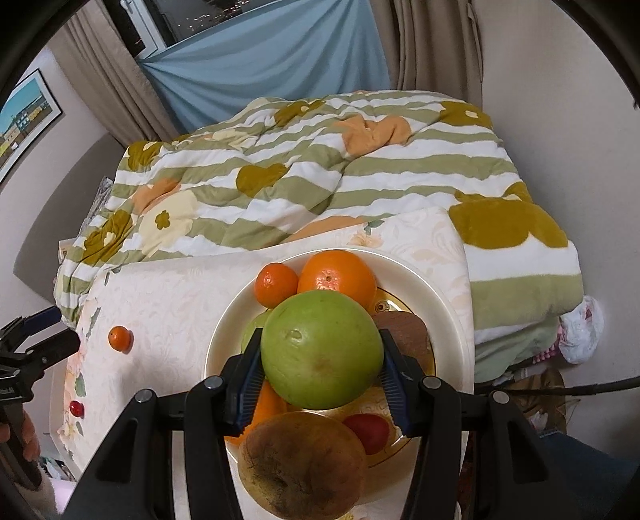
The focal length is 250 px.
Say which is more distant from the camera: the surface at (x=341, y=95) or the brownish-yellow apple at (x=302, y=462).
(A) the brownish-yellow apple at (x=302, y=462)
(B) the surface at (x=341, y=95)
B
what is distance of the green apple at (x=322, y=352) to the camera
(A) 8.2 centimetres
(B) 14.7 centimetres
A
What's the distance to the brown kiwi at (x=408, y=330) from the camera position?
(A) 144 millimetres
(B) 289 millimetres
A
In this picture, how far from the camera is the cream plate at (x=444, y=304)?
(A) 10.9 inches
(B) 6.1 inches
B
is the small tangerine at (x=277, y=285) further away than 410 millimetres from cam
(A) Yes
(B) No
B
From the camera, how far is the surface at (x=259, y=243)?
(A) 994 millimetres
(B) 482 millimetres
B
